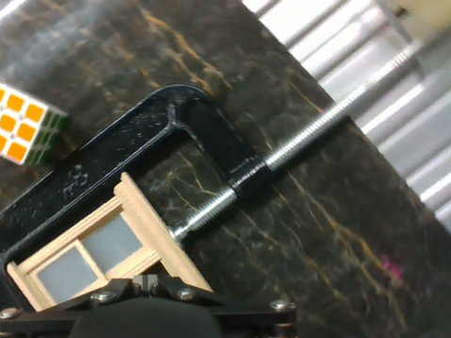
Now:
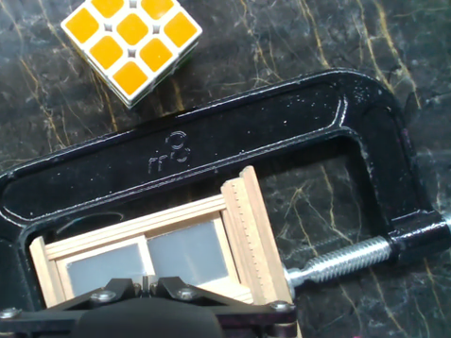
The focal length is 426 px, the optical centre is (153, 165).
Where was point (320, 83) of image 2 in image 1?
[152, 101]
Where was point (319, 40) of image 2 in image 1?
[144, 71]
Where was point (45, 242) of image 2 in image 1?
[16, 263]
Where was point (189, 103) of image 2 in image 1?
[78, 144]
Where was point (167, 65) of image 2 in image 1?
[36, 134]
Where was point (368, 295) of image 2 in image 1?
[244, 227]
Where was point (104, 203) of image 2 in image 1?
[45, 227]
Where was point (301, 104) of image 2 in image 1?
[145, 119]
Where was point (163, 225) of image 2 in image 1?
[87, 228]
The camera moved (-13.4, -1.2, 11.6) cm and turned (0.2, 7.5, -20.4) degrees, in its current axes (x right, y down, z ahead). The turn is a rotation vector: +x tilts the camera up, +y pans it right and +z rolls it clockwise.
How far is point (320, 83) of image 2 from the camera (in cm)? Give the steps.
Same point in image 1: (152, 101)
Lens distortion: small
Without the rotation = (152, 101) rotated by (-0.2, -7.5, 20.4) degrees = (119, 96)
Parallax in x = 119 - 320 = -201 px
Pixels from centre = 119 - 153 = -34 px
Depth = (focal length * move right - pixels from centre * move ahead) / parallax = (426 * (-13.4) - (-34) * 11.6) / (-201) = (-5708.4 - (-394.4)) / (-201) = -5314 / (-201) = 26.4 cm
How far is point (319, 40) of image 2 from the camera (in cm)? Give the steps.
Same point in image 1: (144, 71)
Lens distortion: small
Without the rotation = (144, 71) rotated by (-0.2, -7.5, 20.4) degrees = (122, 65)
Parallax in x = 122 - 319 = -197 px
Pixels from centre = 122 - 153 = -31 px
Depth = (focal length * move right - pixels from centre * move ahead) / parallax = (426 * (-13.4) - (-31) * 11.6) / (-197) = (-5708.4 - (-359.6)) / (-197) = -5348.8 / (-197) = 27.2 cm
